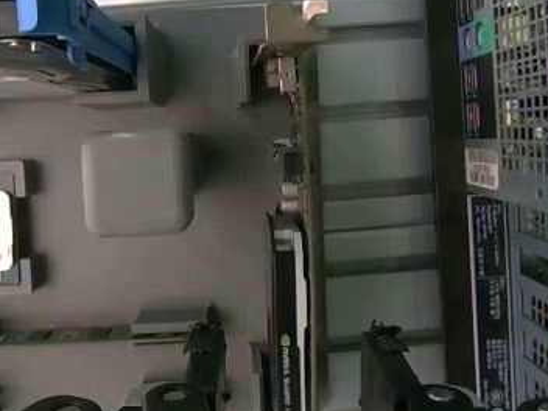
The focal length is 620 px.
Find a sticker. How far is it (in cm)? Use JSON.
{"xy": [481, 161], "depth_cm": 27.7}
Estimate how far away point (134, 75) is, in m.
0.268
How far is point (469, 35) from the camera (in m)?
0.281
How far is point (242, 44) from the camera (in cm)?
26.9
